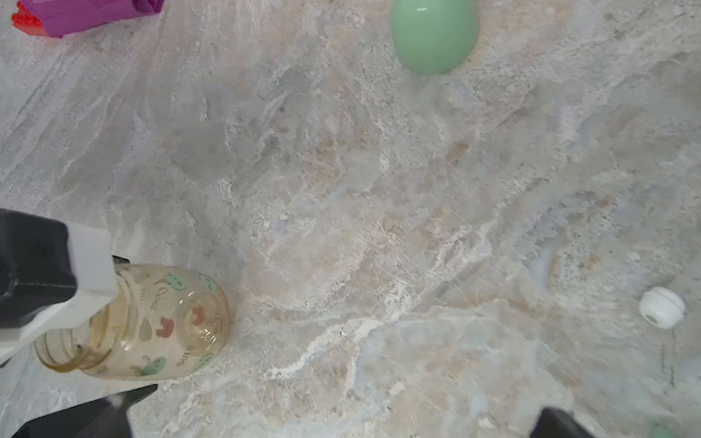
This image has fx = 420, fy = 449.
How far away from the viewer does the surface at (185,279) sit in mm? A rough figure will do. 293 mm from the camera.
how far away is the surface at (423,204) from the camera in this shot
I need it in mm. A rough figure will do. It's about 292 mm away.
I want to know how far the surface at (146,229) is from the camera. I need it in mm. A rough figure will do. Looks like 370 mm.
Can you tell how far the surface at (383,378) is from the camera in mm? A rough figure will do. Its depth is about 282 mm.
